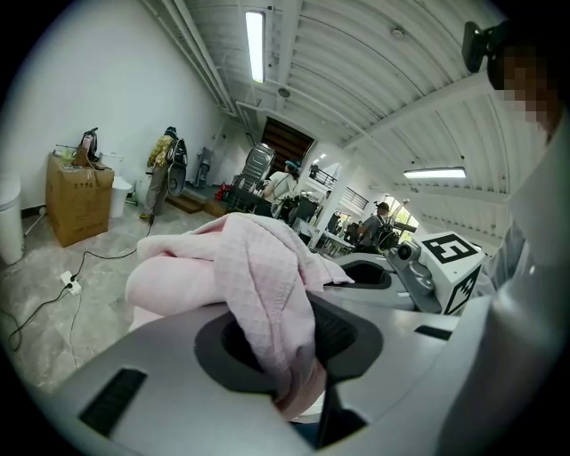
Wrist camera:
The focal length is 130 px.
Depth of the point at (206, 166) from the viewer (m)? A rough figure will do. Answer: Roughly 3.37 meters.
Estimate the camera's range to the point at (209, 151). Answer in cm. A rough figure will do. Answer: Roughly 327 centimeters.
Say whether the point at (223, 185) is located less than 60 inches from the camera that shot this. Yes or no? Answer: No.
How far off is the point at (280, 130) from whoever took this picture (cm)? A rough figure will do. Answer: Roughly 310 centimeters.
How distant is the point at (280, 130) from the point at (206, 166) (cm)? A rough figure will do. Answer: Roughly 234 centimeters.
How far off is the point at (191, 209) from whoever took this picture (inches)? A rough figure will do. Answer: Roughly 93 inches.
